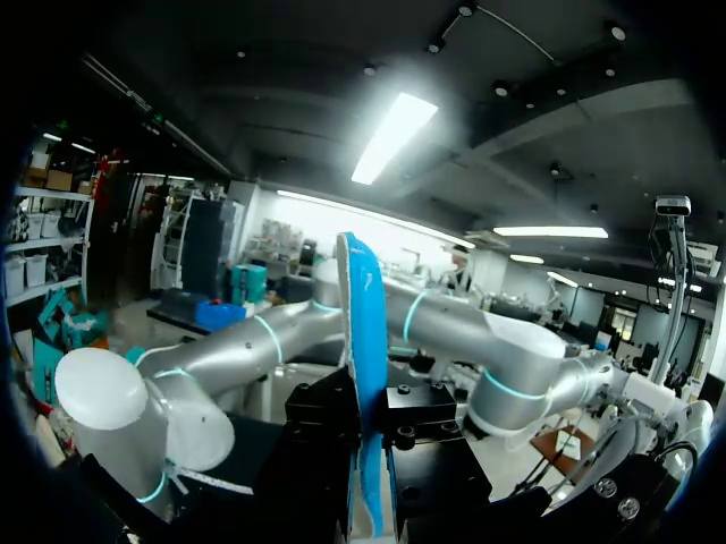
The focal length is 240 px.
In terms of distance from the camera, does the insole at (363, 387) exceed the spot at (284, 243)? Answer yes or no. No.
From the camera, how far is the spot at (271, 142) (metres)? Approximately 3.61 m.
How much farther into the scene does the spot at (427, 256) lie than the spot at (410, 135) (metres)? 3.33 m.
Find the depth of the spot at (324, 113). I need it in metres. Around 2.54 m.
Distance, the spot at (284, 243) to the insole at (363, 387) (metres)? I get 5.10 m.
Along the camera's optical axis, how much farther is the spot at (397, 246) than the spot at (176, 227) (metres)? 2.01 m behind.
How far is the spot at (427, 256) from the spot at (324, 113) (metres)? I'd say 3.63 m.
